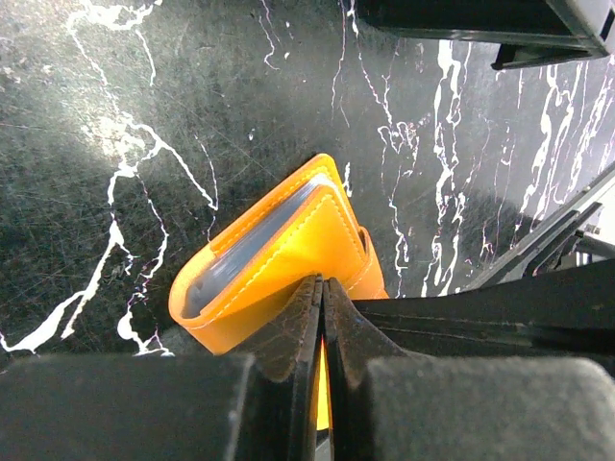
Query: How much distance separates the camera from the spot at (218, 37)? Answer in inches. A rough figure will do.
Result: Roughly 5 inches from the viewpoint.
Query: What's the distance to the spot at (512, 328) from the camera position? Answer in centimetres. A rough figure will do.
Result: Around 11 centimetres.
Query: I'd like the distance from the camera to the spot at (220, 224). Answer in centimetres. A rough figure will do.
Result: Maybe 15 centimetres.
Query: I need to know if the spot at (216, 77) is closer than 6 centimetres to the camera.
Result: No
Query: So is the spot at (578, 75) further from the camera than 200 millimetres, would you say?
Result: Yes
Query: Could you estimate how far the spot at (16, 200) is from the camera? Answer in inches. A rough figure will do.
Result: I'd estimate 4 inches.
